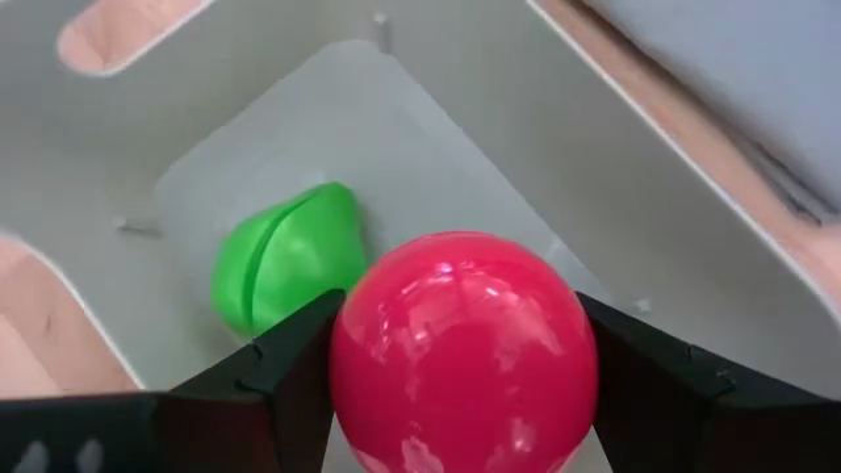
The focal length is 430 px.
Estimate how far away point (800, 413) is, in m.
0.05
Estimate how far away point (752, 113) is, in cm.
16.2
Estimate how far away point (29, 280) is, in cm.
16.2
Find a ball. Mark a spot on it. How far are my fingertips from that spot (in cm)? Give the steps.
Where the fingertips would meet: at (463, 314), depth ≈ 11.0 cm
Ball: at (465, 376), depth ≈ 6.9 cm
Ahead = object depth − fingertip depth = 6.9 − 11.0 = -4.1 cm
Right of the fingertips ≈ -0.3 cm
Down from the fingertips ≈ 0.3 cm
Distance = √(ahead² + right² + down²) = √((-4.1)² + (-0.3)² + 0.3²) = 4.1 cm
